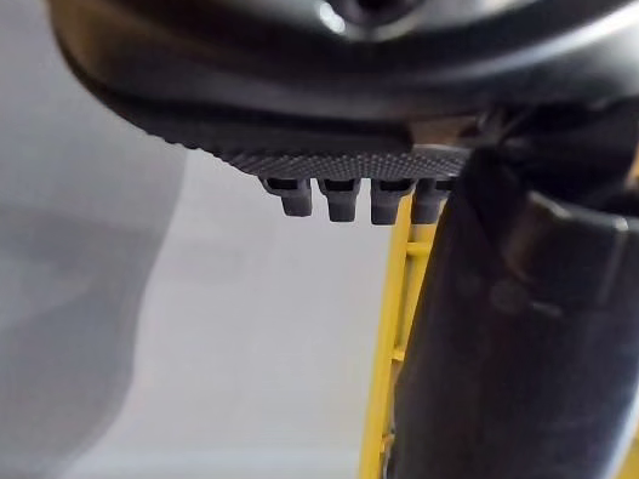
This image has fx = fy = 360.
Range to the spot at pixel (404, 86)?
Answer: 5.0 centimetres
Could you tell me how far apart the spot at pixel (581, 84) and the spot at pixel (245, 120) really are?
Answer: 4.8 centimetres
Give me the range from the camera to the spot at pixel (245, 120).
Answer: 5.9 centimetres
